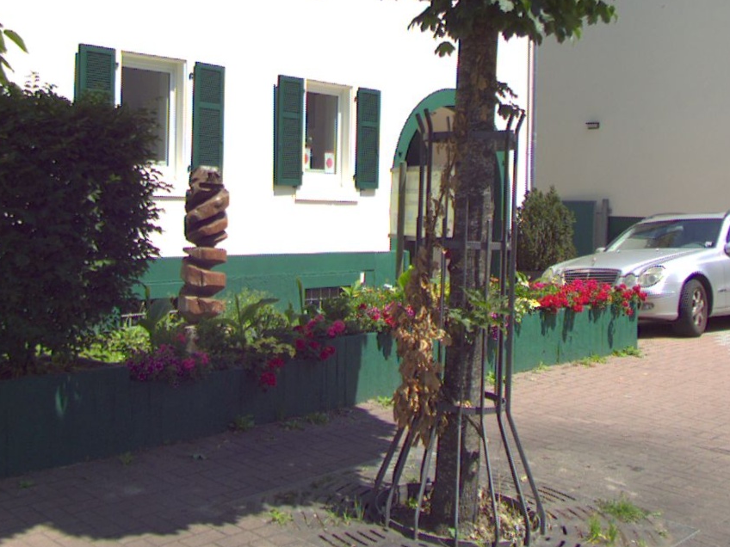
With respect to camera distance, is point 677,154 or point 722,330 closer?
point 722,330

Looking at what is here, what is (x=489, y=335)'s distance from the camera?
23.4 feet

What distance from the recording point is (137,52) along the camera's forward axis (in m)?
10.3

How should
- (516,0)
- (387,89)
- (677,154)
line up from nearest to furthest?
(516,0) < (387,89) < (677,154)

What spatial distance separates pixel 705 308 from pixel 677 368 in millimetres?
2738

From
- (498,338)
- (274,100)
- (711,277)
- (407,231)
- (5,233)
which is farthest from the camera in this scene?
(274,100)

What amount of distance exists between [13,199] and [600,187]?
18116 mm

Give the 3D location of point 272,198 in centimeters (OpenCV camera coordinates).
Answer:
(-134, -103, 1214)

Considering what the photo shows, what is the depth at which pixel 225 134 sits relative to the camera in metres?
11.4

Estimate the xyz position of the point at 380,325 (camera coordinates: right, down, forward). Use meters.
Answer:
(0.09, 0.35, 6.14)

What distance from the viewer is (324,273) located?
42.3 feet

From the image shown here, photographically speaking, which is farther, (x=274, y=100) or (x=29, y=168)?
(x=274, y=100)

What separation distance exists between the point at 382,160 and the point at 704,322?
5.35 m

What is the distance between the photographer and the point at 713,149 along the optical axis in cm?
1873

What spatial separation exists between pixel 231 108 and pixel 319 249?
257cm

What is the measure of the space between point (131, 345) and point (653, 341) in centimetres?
542

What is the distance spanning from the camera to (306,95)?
12477 millimetres

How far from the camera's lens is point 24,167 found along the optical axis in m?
3.73

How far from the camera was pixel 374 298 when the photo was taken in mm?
6464

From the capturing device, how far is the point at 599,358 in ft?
27.6

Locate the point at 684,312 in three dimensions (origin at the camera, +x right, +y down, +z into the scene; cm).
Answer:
(351, 39, 1047)

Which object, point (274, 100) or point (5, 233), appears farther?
point (274, 100)

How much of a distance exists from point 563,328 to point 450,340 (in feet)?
5.83
